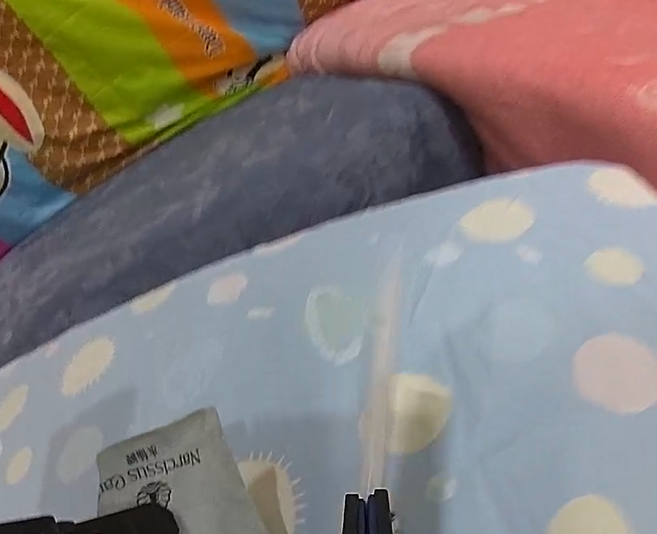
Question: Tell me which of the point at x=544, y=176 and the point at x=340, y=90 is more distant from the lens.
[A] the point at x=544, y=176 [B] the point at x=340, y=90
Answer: [B]

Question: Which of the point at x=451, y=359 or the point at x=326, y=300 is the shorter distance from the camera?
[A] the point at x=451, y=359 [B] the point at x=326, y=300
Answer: [A]

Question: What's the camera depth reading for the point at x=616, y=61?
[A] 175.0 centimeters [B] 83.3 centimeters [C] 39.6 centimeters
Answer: [C]

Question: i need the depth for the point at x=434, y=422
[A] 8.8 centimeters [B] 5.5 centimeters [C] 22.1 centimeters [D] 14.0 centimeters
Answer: [C]

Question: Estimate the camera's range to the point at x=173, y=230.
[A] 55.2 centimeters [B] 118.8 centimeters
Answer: [A]

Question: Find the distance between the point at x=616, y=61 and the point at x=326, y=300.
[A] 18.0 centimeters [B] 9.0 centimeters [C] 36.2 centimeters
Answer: [C]

